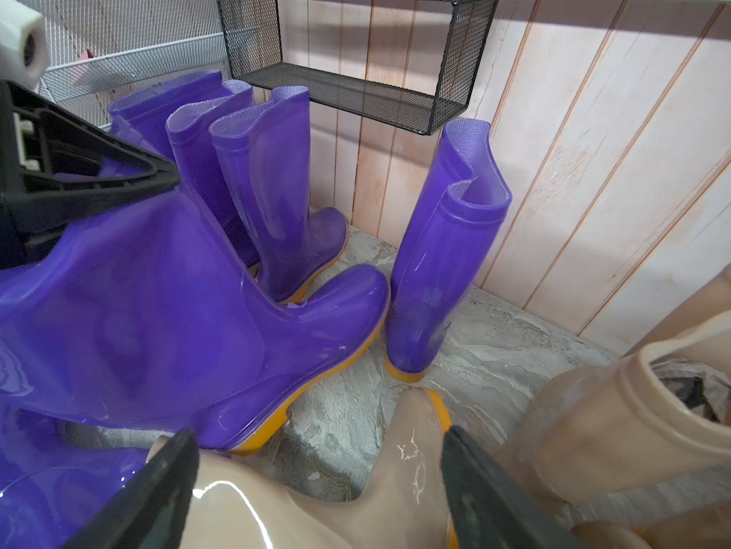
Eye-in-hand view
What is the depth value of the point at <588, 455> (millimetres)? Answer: roughly 183 mm
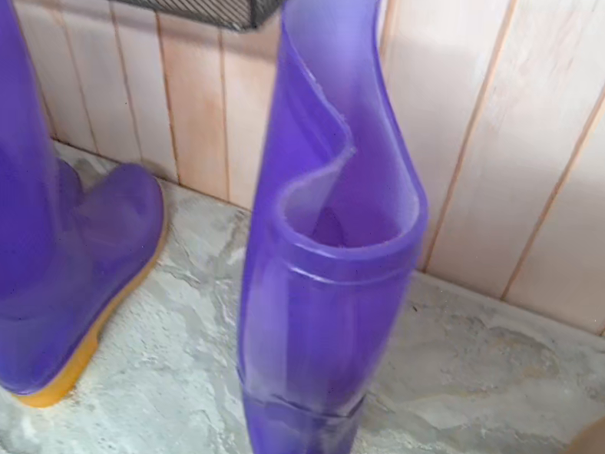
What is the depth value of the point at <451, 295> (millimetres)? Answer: roughly 474 mm
